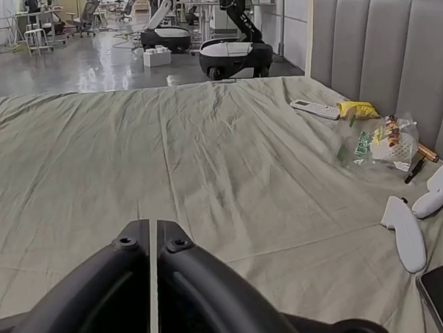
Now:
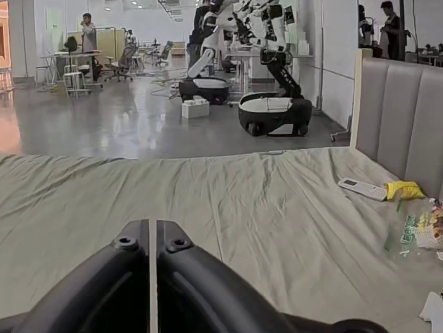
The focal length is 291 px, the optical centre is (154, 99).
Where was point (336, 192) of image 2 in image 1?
[288, 111]
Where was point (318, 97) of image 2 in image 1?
[280, 44]
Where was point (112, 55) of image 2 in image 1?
[74, 11]
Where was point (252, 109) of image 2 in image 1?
[213, 54]
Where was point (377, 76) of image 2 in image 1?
[328, 5]
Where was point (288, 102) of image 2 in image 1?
[248, 47]
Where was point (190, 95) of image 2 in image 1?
[152, 44]
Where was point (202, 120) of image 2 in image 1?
[164, 68]
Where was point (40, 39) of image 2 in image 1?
[1, 0]
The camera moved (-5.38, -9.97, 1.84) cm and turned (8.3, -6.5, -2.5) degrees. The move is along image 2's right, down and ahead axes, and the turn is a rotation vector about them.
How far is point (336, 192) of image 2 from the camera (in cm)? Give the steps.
Match in image 1: (288, 111)
Lens distortion: too large to triangulate
Depth ≈ 67.9 cm
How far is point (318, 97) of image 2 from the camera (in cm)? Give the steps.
Match in image 1: (280, 44)
Lens distortion: too large to triangulate
Depth ≈ 324.0 cm
